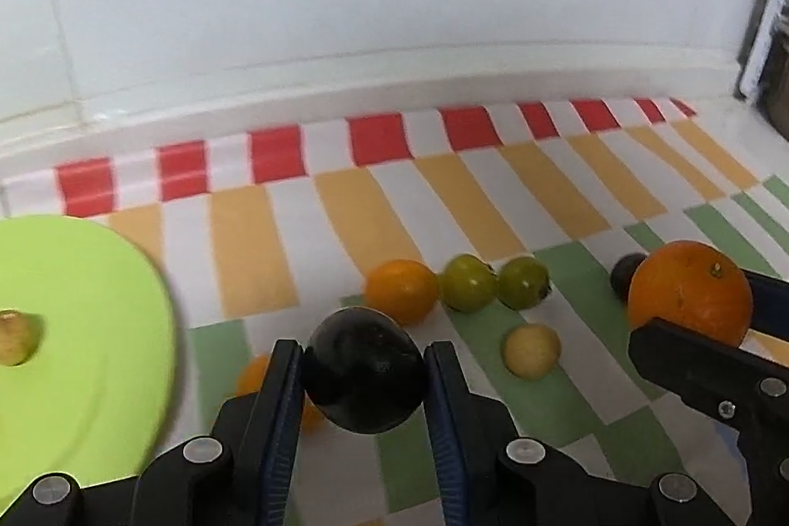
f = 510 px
the dark round fruit at (x=361, y=372) span across: 0.030 meters
depth to the lime-green plate at (x=84, y=406): 0.197 meters
closer one (the small tan fruit at (x=10, y=334), the dark round fruit at (x=361, y=372)): the dark round fruit
